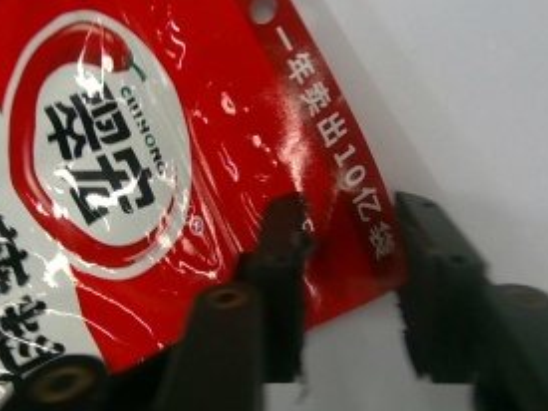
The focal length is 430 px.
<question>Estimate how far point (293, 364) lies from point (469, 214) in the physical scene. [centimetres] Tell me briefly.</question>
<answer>Around 6.4 cm.</answer>
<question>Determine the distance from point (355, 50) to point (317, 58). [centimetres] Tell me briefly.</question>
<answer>Around 3.0 cm, point to point.</answer>
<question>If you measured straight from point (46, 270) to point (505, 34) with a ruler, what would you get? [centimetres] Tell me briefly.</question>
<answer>It comes to 15.1 cm.</answer>
